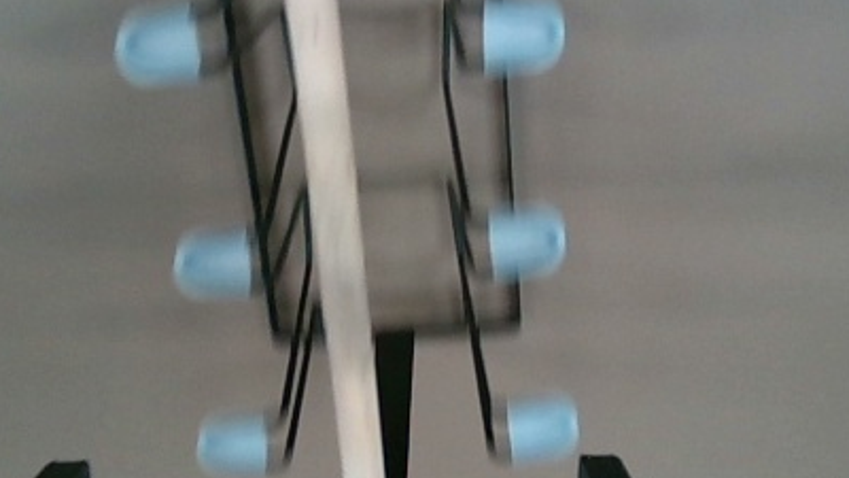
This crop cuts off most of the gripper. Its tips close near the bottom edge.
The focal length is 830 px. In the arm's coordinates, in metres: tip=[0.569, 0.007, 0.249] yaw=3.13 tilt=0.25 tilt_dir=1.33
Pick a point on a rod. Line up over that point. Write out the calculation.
Rod: pixel (336, 281)
Spot straight below the gripper: (370, 289)
Gap right in the picture ≈ -0.010 m
Gap up in the picture ≈ 0.004 m
Picture right, in the arm's axes = (cos(yaw), sin(yaw)) = (cos(3.13), sin(3.13)) = (-1.000, 0.012)
Picture up, in the arm's axes = (-sin(yaw), cos(yaw)) = (-0.012, -1.000)
Move = gap right × picture right + gap up × picture up = -0.010 × (-1.000, 0.012) + 0.004 × (-0.012, -1.000) = (0.010, -0.004) m
New position = tip + move = (0.569, 0.007) + (0.010, -0.004) = (0.579, 0.003) m
Length of the move = √(0.010² + (-0.004)²) = 0.011 m
Already lined up (within 0.02 m)? 0.011 < 0.02, so yes
